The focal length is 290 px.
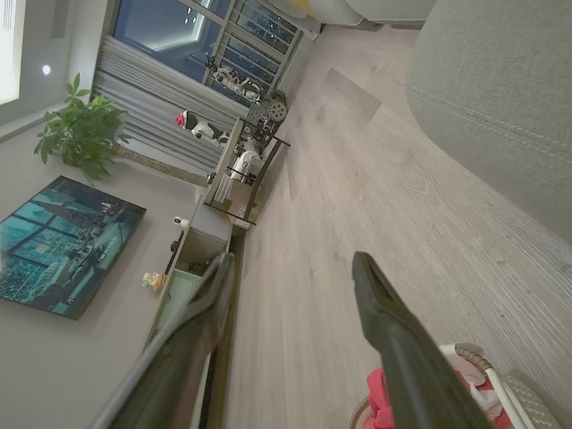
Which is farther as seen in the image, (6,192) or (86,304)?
(6,192)

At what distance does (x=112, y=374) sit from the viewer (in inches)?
62.38

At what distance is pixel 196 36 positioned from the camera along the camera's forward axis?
3.348 m

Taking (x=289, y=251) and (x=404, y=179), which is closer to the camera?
(x=404, y=179)

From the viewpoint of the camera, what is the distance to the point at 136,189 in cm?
279.0

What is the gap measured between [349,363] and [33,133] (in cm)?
366.4

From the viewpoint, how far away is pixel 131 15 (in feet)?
10.684

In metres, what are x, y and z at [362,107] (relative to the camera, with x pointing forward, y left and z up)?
(1.341, -0.347, 0.485)

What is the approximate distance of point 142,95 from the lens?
11.144 ft

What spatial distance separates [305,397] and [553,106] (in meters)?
0.970

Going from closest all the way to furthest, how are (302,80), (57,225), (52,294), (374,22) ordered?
(374,22) < (52,294) < (57,225) < (302,80)

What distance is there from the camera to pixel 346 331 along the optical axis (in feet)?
2.803

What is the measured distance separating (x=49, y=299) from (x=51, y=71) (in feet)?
9.093

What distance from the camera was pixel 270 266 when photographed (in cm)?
169.7

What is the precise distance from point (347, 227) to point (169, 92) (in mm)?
3143

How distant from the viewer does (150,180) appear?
2.969 meters

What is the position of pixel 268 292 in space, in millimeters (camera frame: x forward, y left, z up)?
(1557, 91, -410)

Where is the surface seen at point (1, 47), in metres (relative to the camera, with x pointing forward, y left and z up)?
(2.588, 2.563, 1.507)

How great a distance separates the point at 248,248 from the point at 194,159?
72.49 inches

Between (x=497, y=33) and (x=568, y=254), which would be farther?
(x=568, y=254)

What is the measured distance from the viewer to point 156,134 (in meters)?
3.558

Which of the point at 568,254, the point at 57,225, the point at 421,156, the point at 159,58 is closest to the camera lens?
the point at 568,254

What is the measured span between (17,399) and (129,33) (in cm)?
357.7
